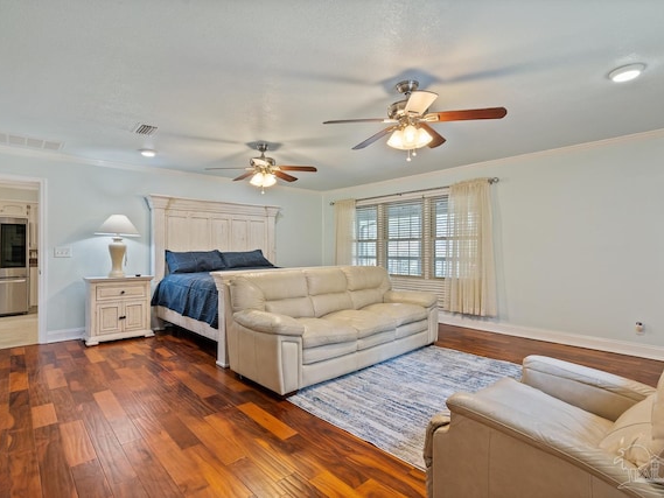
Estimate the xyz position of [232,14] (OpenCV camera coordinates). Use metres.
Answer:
(-0.50, -1.18, 1.69)

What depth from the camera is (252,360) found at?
9.11 feet

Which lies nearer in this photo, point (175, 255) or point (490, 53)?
point (490, 53)

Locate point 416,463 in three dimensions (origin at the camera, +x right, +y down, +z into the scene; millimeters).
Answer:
(454, 1162, 1831)

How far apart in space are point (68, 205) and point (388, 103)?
411 cm

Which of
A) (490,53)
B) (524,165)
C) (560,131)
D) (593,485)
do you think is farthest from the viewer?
(524,165)

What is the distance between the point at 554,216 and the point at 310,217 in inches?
165

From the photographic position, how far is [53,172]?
4106mm

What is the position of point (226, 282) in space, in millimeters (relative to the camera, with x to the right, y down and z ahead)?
(-980, 315, 3133)

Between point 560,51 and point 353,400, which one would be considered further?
point 353,400

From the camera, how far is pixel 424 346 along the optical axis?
3.92 metres

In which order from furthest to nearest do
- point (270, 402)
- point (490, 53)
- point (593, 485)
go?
1. point (270, 402)
2. point (490, 53)
3. point (593, 485)

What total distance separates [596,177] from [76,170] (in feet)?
20.7

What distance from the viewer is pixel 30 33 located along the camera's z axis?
1.82 metres

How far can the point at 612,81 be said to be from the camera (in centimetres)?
241

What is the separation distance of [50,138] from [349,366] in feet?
12.6

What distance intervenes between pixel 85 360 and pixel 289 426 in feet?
8.44

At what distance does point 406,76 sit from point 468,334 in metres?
3.49

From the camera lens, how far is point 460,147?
13.1 ft

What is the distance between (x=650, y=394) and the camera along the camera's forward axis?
53.3 inches

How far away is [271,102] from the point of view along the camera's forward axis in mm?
2691

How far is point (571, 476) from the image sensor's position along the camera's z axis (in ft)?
3.23

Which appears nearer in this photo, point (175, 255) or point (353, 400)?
point (353, 400)
